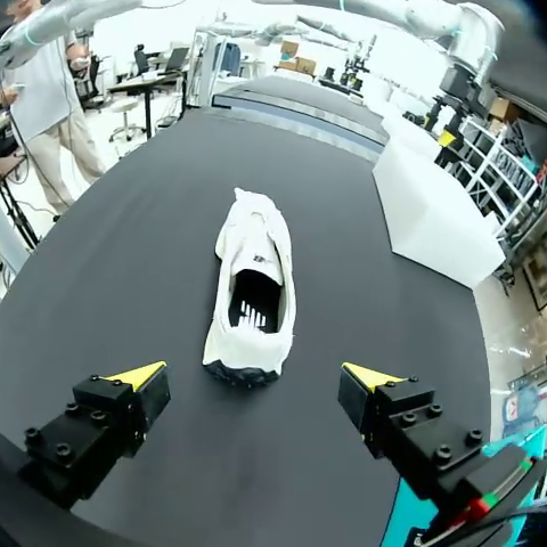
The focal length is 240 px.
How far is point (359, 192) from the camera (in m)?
0.558
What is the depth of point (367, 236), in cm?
45.7
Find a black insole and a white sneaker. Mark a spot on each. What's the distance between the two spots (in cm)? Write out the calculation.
Black insole: pixel (254, 290), depth ≈ 29.3 cm
White sneaker: pixel (264, 242), depth ≈ 27.0 cm
Difference in the image plane ≈ 5.6 cm
Depth difference = 29.3 − 27.0 = 2.3 cm
Distance = √(difference in the image plane² + depth difference²) = √(5.6² + 2.3²) = 6.1 cm
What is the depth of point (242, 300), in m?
0.282
